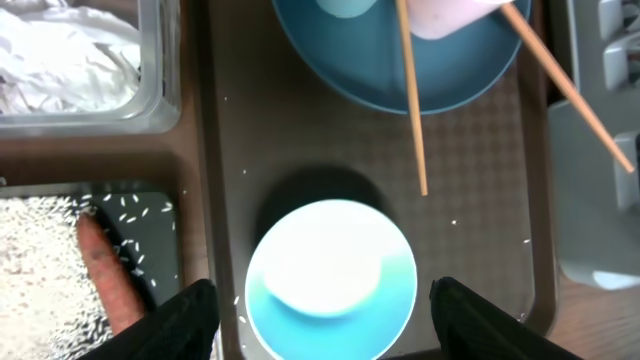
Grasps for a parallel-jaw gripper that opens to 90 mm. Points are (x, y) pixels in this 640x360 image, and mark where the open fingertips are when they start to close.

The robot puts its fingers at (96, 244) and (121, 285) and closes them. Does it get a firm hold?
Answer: No

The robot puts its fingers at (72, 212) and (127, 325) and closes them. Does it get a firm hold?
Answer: Yes

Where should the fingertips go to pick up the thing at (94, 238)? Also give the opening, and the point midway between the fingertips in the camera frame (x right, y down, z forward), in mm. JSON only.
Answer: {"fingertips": [[82, 278], [139, 251]], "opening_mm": 42, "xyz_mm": [-153, 61, 233]}

